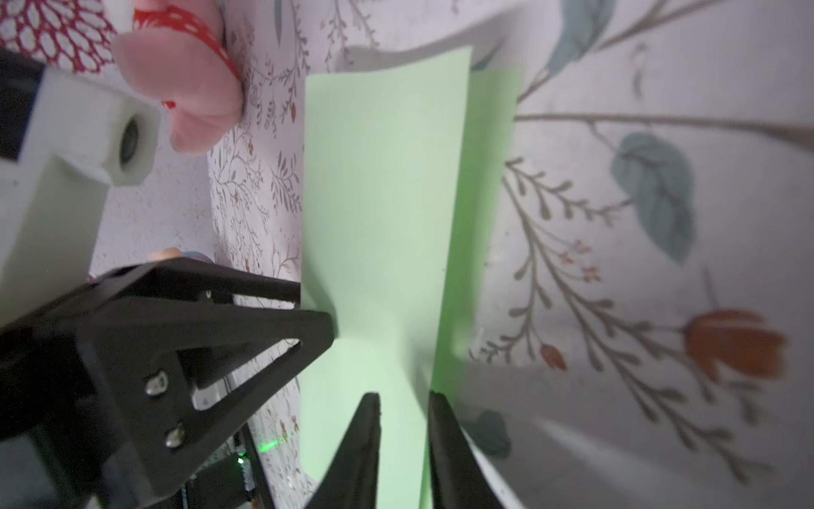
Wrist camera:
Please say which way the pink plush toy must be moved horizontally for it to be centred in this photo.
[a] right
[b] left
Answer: a
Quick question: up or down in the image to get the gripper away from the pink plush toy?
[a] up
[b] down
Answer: b
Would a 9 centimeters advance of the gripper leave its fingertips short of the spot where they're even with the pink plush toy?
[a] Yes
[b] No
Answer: a
